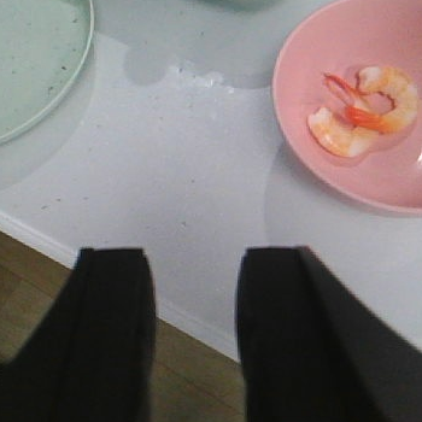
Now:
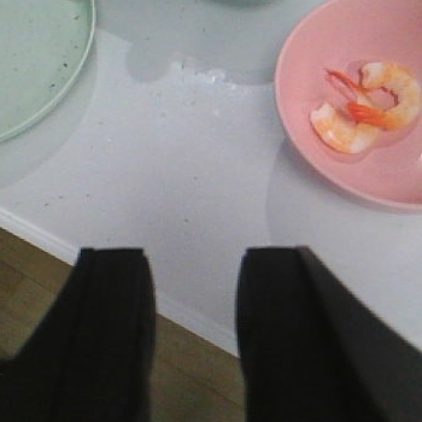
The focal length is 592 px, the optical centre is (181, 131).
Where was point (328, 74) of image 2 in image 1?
[325, 78]
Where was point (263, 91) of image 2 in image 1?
[261, 94]
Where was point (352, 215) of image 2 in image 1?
[349, 218]
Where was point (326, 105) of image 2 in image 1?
[323, 109]
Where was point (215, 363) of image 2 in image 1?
[212, 366]
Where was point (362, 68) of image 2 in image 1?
[359, 72]
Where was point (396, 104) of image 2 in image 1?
[392, 108]
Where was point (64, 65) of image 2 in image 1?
[62, 68]
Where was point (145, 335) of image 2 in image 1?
on the gripper
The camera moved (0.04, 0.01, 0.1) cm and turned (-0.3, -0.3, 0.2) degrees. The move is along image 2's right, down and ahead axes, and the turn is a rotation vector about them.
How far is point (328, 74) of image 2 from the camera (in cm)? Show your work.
Same point in image 1: (325, 78)
Lens distortion: small
With the camera's turn undone = (325, 78) rotated by (0.3, 0.3, -0.2) degrees = (328, 74)
Shift in x = 328 - 328 = 0 px, too small to triangulate
Estimated depth ≈ 36.4 cm
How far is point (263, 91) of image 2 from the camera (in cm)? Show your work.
Same point in image 1: (261, 94)
Lens distortion: small
With the camera's turn undone = (261, 94) rotated by (0.3, 0.3, -0.2) degrees = (264, 91)
Shift in x = 264 - 263 = 1 px, too small to triangulate
Estimated depth ≈ 38.3 cm
